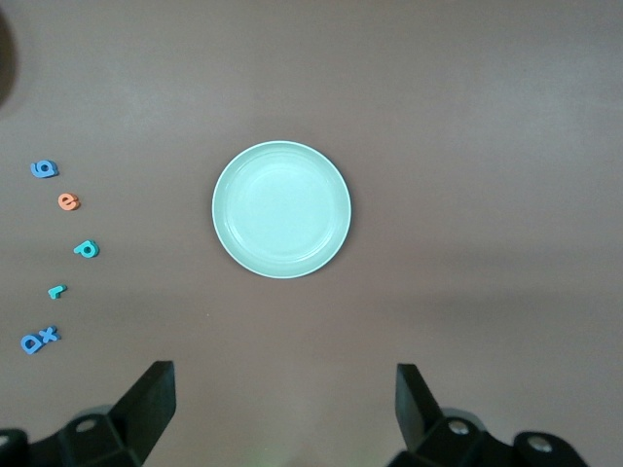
<question>What distance is the point at (47, 303) from the camera at?</question>
<answer>~0.606 m.</answer>
<question>If I'm looking through this camera, how far away is the point at (70, 231)?</question>
<answer>~0.581 m.</answer>
<question>Does the point at (311, 23) sit beyond the 1 m mark from the camera?</question>
<answer>No.</answer>
<question>So how far away from us is the point at (141, 117) in this picture?</question>
<answer>~0.544 m.</answer>
